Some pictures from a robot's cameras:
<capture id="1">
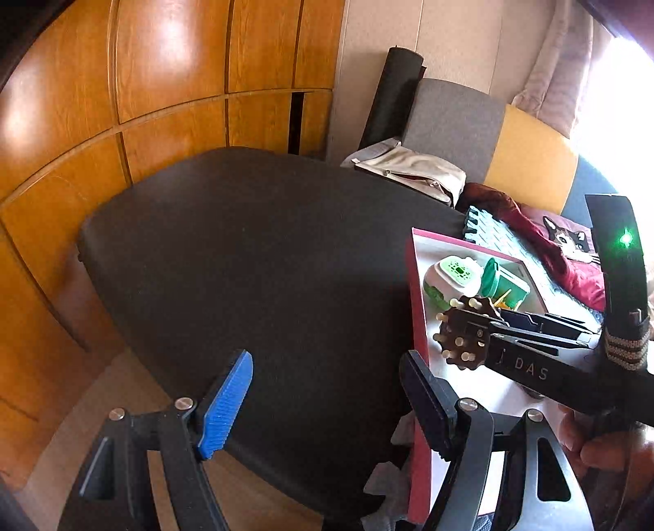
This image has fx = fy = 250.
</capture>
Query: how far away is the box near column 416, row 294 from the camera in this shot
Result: around 223 millimeters
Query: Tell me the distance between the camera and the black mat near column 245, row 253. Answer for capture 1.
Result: around 307 millimeters
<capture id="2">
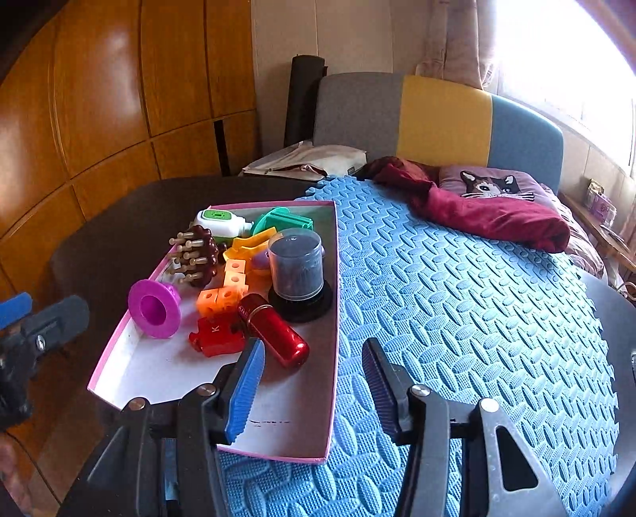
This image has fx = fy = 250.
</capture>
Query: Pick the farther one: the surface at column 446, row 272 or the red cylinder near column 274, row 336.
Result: the surface at column 446, row 272
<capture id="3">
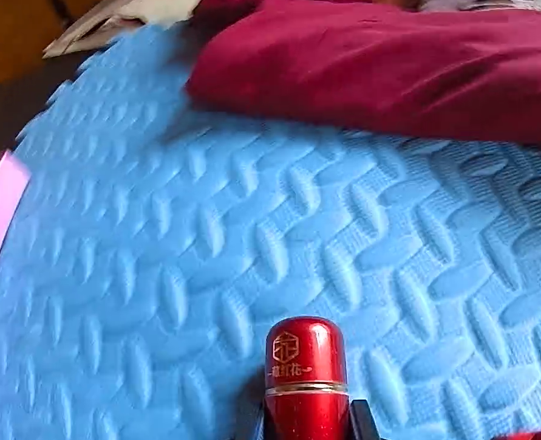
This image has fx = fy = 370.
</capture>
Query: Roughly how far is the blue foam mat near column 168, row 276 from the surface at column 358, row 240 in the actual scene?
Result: around 84 millimeters
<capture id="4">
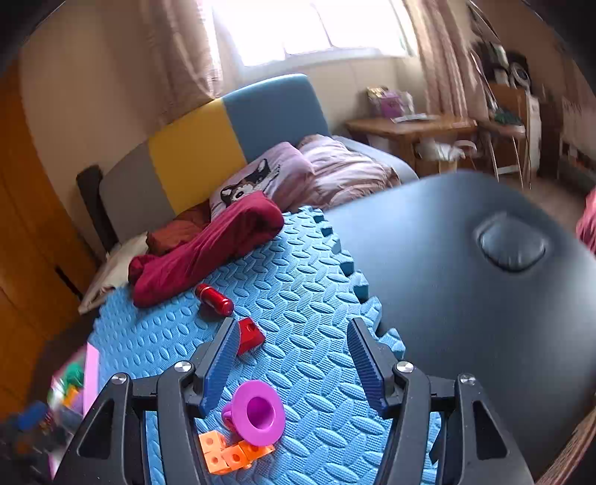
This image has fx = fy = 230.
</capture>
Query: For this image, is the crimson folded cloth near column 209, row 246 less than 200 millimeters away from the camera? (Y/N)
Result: N
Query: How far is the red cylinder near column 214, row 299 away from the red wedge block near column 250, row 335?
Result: around 79 millimeters
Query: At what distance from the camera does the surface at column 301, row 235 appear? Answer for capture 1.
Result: around 343 millimeters
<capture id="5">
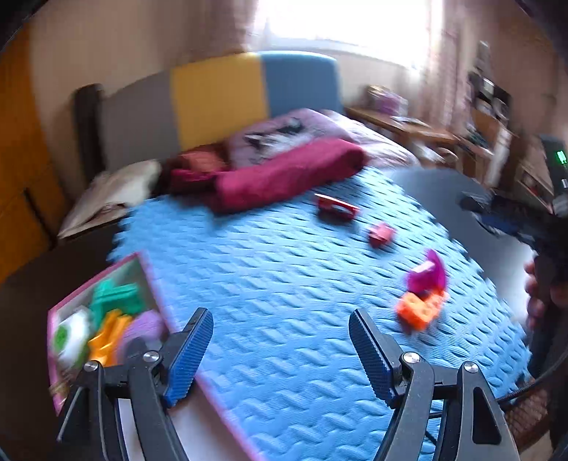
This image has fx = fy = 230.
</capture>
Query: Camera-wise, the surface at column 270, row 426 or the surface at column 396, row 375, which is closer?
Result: the surface at column 396, row 375
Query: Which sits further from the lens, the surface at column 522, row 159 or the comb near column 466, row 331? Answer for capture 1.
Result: the surface at column 522, row 159
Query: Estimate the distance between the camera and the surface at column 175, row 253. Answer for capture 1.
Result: around 300 millimeters
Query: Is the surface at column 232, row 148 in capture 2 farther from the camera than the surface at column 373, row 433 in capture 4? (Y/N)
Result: Y
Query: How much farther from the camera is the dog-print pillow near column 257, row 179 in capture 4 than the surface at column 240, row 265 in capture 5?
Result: 423 millimeters
